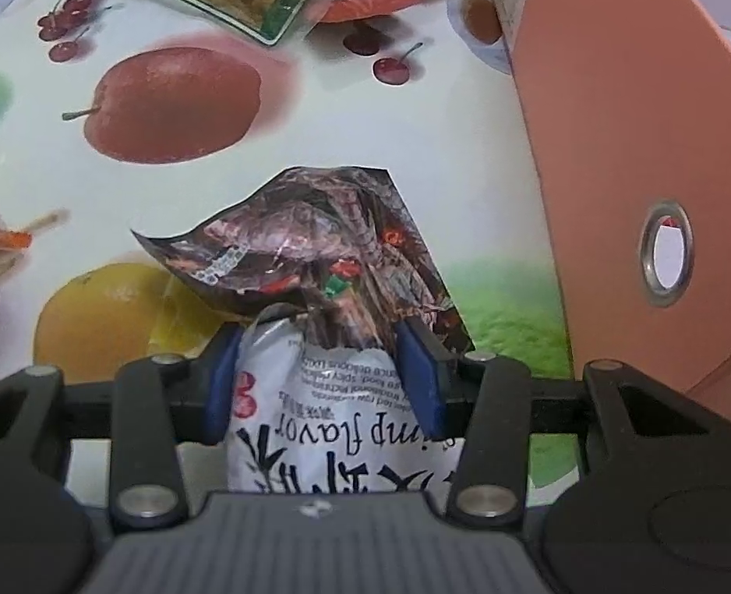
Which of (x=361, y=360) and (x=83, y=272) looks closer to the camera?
(x=361, y=360)

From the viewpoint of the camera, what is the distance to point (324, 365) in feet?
0.438

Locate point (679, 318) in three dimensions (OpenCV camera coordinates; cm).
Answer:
(7.7, 0.8, 12.8)

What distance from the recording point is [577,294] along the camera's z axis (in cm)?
19.5

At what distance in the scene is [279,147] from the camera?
0.238 meters

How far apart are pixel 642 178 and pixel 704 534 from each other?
0.120 m

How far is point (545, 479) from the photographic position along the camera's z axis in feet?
0.553

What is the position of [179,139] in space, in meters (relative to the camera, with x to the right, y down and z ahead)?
(-0.081, -0.067, 0.235)

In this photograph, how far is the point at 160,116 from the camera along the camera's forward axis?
241 mm

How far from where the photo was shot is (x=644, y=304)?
5.76 inches

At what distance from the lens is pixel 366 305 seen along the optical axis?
0.148 m

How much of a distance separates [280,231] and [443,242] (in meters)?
0.081

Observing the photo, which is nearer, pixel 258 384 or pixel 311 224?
pixel 258 384

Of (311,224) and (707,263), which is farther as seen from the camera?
(311,224)

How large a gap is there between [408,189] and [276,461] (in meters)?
0.143

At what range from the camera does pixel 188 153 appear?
0.759 ft

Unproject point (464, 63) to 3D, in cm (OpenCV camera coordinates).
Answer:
(5.4, -12.0, 28.2)

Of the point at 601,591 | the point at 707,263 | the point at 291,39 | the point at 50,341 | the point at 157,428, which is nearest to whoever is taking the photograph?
the point at 601,591

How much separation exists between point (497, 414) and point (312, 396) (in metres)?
0.056

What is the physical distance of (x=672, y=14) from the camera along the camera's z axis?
0.403ft

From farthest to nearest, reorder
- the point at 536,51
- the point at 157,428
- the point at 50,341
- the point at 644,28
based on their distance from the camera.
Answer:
1. the point at 536,51
2. the point at 50,341
3. the point at 644,28
4. the point at 157,428

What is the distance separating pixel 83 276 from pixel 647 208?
187 mm

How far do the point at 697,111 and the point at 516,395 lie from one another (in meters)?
0.087
